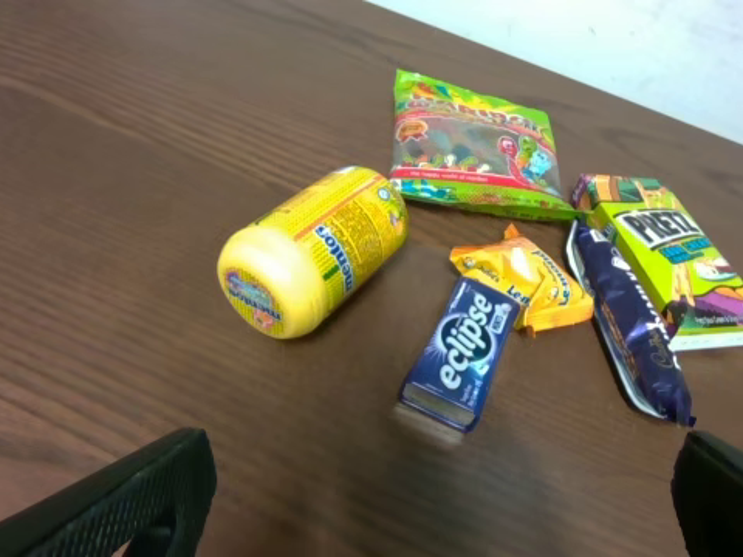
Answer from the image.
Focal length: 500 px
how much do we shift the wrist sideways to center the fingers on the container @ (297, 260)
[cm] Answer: left by 6.2 cm
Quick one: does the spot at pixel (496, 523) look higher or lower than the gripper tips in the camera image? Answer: lower
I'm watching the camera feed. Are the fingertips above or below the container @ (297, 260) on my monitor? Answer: below
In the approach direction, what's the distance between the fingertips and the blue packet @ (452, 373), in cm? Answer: approx. 12.4 cm
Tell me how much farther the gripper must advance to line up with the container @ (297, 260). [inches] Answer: approx. 5.2 in
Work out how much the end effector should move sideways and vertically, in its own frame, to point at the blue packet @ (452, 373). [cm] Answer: right by 0.6 cm, then down by 7.3 cm
